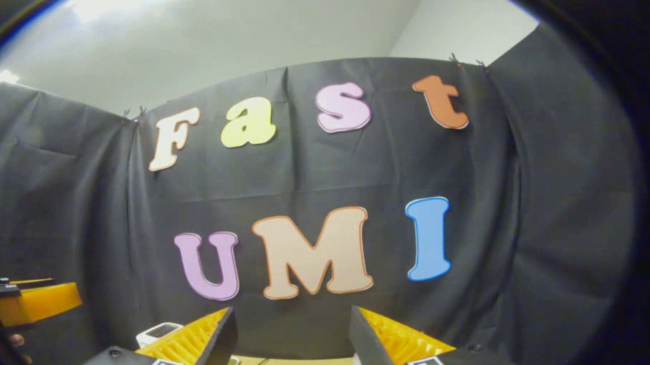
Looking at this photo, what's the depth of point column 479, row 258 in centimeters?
65.4 cm
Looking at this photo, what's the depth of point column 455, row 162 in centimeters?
73.2 cm
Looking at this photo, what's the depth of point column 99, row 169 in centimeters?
65.0 cm
